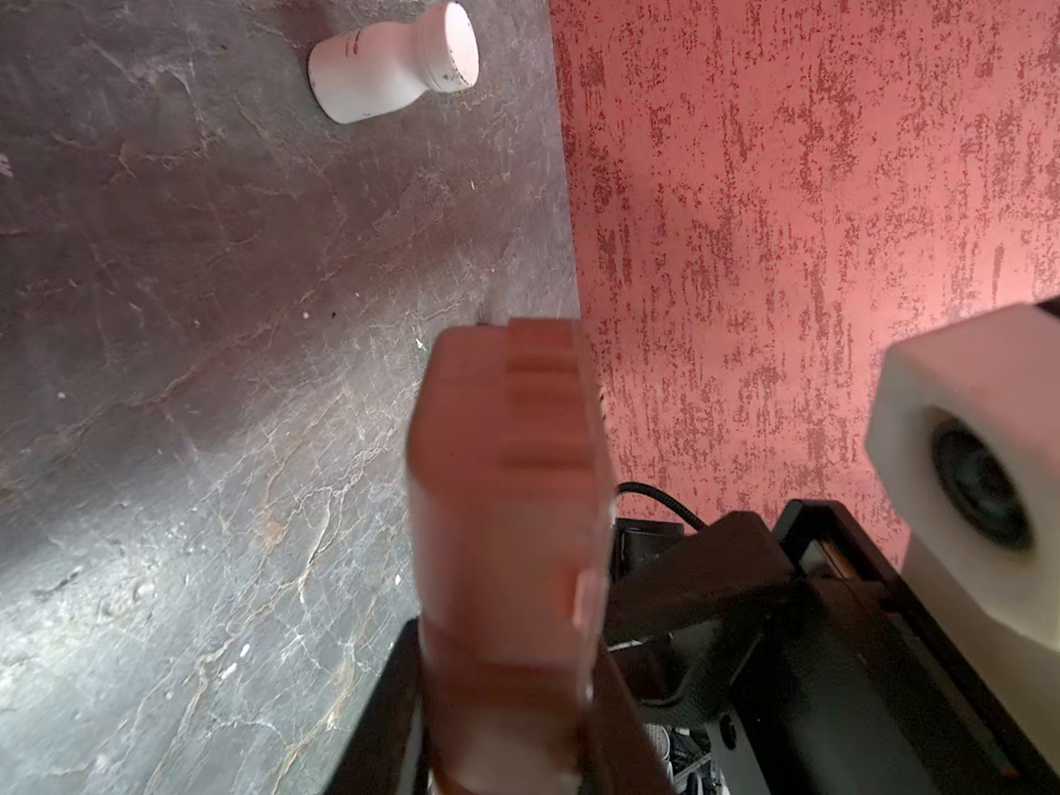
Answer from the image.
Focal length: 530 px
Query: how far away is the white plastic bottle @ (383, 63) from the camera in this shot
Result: around 0.230 metres
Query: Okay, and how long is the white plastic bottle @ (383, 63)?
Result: around 0.077 metres
